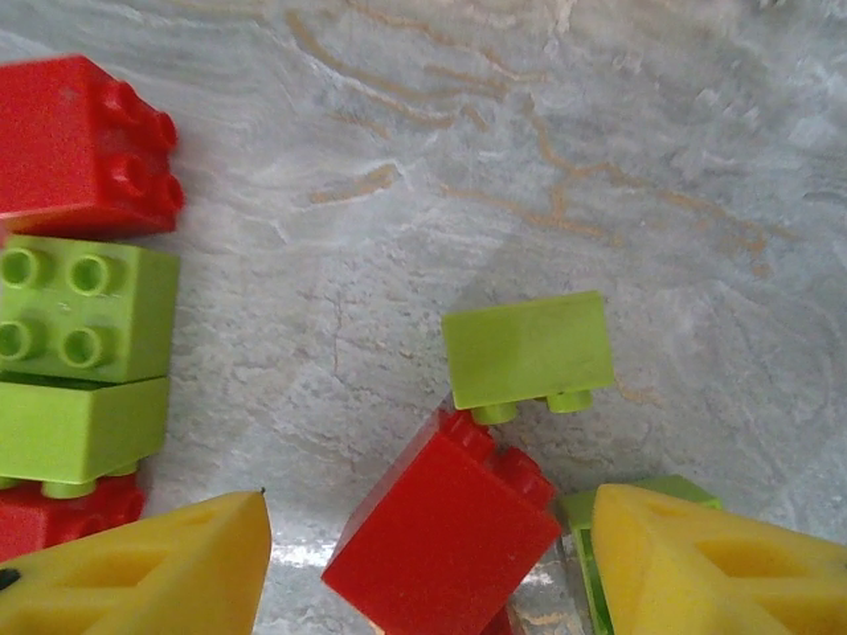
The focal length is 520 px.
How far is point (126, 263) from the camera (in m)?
0.116
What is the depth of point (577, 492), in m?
0.132
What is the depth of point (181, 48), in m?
0.137
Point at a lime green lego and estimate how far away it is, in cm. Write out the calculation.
Location: (539, 349)
Edge pixels: (450, 373), (608, 346)
Size in pixels = √((608 − 450)² + (373 − 346)²) = 160 px
True size ≈ 3.2 cm
Depth = focal length × true size ÷ size in pixels = 520 × 3.2 ÷ 160 = 10.4 cm
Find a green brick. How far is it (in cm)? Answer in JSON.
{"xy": [575, 506], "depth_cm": 12.4}
